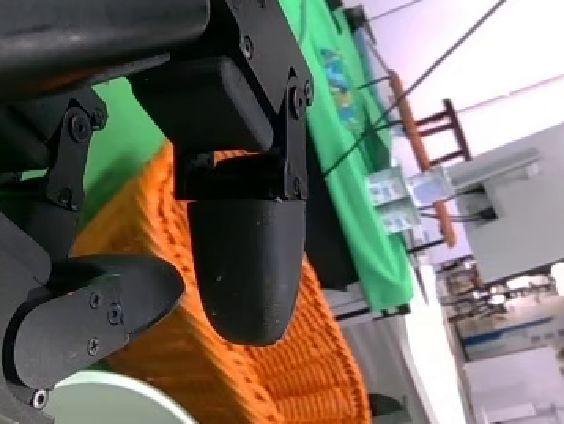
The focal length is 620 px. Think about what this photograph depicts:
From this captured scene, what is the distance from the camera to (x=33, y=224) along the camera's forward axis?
0.13 metres

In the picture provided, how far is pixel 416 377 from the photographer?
1.10m

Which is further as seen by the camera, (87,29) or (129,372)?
(129,372)

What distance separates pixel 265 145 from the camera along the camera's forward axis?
128mm

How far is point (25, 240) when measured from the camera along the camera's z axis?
9.8 centimetres

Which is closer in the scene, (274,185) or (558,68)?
(274,185)

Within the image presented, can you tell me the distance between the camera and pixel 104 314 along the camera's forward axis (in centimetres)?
11.3

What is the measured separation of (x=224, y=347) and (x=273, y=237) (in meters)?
0.17

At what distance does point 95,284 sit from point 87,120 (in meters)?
0.05

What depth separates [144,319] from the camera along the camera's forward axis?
0.13 meters

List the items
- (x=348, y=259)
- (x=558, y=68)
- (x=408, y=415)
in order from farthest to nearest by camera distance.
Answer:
1. (x=558, y=68)
2. (x=408, y=415)
3. (x=348, y=259)

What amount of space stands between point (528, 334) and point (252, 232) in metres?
5.97

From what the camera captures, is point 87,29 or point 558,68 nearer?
point 87,29

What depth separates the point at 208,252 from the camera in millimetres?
139

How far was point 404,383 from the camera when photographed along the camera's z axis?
3.693ft

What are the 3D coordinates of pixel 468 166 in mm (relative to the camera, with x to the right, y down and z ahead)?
(452, -112, 1555)

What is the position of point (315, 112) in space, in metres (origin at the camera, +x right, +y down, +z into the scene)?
(0.047, -0.143, 0.901)

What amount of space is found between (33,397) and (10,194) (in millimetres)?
51

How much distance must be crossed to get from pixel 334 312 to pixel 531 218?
0.56m

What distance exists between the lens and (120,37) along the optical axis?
0.250ft

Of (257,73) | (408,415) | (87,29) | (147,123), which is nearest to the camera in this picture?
(87,29)

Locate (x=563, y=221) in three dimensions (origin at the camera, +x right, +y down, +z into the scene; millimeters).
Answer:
(567, 19, 1306)

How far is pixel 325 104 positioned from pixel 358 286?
303 mm
